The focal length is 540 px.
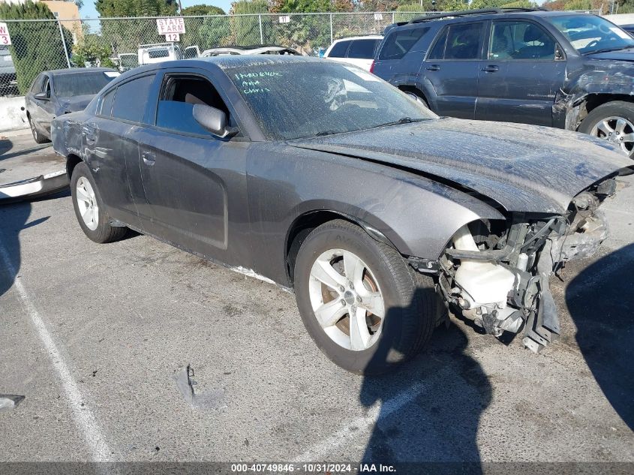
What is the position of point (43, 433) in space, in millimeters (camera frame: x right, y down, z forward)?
(-1354, 971, 2697)

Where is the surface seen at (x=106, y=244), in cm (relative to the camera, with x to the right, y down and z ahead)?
(-210, 7, 541)

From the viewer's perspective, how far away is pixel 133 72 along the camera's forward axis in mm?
4562

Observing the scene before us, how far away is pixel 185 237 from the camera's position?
3.96 m

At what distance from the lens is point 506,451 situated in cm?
236

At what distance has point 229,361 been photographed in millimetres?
3209

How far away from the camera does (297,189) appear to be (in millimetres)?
2979

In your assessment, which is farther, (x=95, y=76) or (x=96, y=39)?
(x=96, y=39)

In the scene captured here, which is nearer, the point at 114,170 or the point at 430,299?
the point at 430,299

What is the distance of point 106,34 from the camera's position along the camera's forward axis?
18453 mm

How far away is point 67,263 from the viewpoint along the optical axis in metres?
4.97

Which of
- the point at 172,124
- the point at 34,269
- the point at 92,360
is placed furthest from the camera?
the point at 34,269

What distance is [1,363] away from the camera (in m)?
3.35

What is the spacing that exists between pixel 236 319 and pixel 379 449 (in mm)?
1548

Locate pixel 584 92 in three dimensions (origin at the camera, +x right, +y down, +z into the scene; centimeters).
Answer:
(321, -174, 653)

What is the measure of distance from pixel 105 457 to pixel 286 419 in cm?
85

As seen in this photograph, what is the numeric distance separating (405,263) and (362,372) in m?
0.65

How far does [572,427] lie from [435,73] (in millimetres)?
6658

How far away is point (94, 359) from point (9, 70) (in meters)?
18.5

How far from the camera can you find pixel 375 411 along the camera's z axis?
2688mm

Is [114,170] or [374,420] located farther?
[114,170]

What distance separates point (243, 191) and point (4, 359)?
1831mm

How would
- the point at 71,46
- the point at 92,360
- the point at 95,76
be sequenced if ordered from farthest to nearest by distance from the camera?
the point at 71,46, the point at 95,76, the point at 92,360
